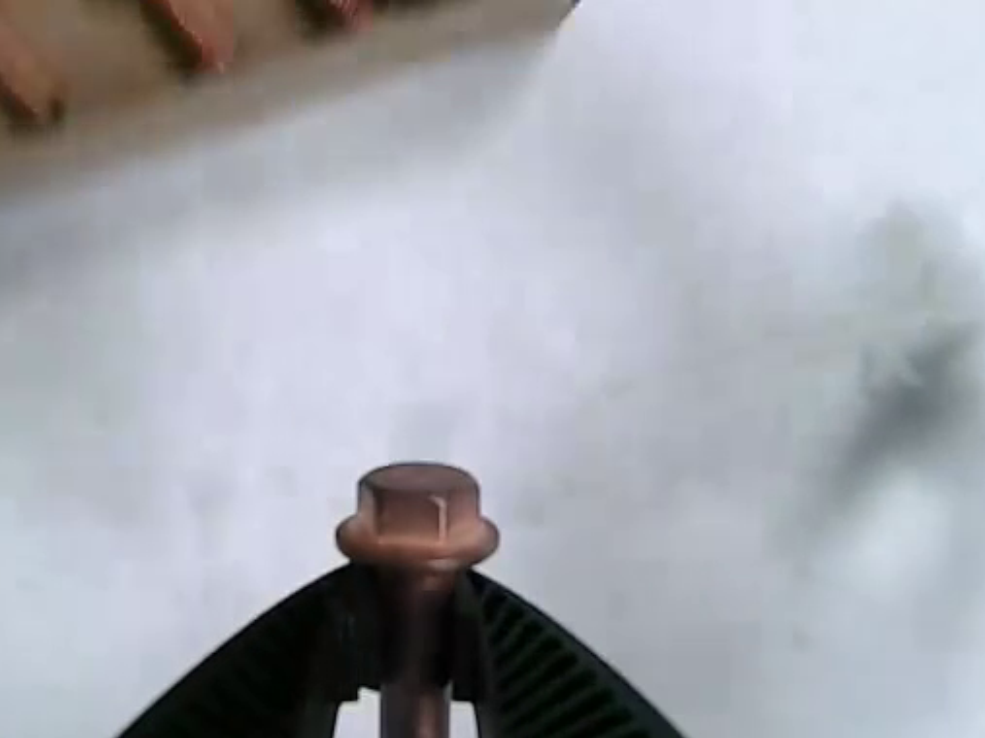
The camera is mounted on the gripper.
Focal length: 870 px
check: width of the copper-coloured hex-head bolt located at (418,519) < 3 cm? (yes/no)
yes
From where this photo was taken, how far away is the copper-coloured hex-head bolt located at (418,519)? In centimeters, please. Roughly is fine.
roughly 13 cm
